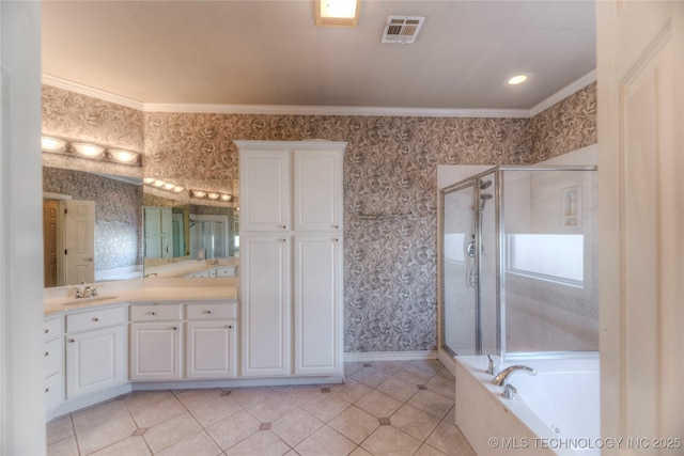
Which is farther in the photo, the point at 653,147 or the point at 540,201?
the point at 540,201

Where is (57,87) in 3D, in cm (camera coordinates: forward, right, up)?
(226, -241, 120)

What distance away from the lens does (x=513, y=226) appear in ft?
8.00

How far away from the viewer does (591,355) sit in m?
2.04

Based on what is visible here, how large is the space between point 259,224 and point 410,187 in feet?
5.20

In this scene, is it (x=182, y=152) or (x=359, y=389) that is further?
(x=182, y=152)

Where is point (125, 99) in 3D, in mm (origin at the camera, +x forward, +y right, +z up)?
(2568, -2083, 1235)

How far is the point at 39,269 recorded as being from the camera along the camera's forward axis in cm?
46

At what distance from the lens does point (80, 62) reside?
6.72 feet

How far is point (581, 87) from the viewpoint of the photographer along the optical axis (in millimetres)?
2254

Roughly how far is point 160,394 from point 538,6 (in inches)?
150

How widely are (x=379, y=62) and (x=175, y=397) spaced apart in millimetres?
3123

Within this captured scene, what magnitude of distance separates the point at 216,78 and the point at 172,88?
48 centimetres

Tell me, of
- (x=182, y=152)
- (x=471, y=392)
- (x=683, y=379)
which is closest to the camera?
(x=683, y=379)

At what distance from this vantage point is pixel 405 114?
281 cm

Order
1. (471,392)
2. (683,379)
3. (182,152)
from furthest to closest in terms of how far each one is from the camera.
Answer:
(182,152), (471,392), (683,379)

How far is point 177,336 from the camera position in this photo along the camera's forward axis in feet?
7.28

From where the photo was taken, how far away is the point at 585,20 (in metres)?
1.62

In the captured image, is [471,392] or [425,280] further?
[425,280]

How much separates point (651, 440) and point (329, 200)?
2047 millimetres

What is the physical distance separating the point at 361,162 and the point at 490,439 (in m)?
2.36

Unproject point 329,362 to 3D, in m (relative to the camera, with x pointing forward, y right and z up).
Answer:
(2.30, -0.11, -1.16)

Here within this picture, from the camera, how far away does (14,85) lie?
397mm
